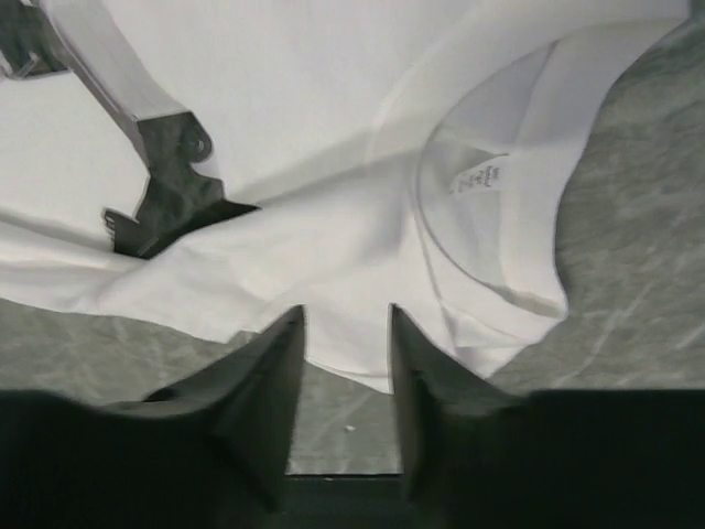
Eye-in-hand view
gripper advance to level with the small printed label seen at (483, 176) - 9.1 centimeters
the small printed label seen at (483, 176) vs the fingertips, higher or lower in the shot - higher
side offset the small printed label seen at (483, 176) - right 6.6 centimeters
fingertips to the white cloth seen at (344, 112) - 10.8 centimeters
